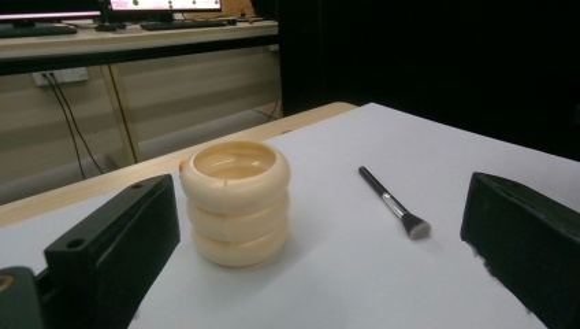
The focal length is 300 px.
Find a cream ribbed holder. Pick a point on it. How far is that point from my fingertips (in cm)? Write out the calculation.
Where the fingertips would meet: pixel (315, 184), depth ≈ 11.4 cm
Cream ribbed holder: pixel (220, 196), depth ≈ 24.7 cm
Ahead = object depth - fingertip depth = 24.7 - 11.4 = 13.3 cm
Right of the fingertips ≈ -6.7 cm
Down from the fingertips ≈ 1.9 cm
Total distance = √(ahead² + right² + down²) = √(13.3² + (-6.7)² + 1.9²) = 15.0 cm
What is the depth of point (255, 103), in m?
1.94
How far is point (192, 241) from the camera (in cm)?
32.1
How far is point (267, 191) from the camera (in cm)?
25.7
